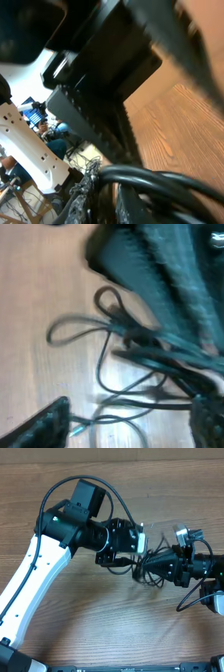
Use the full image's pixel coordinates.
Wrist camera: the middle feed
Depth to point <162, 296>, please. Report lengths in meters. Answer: 0.085
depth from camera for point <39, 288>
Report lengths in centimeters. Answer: 47.9
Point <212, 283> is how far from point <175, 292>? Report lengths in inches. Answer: 0.7
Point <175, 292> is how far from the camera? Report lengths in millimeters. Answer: 87
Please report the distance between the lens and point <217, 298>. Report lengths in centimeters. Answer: 8.2
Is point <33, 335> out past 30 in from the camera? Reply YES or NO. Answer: NO
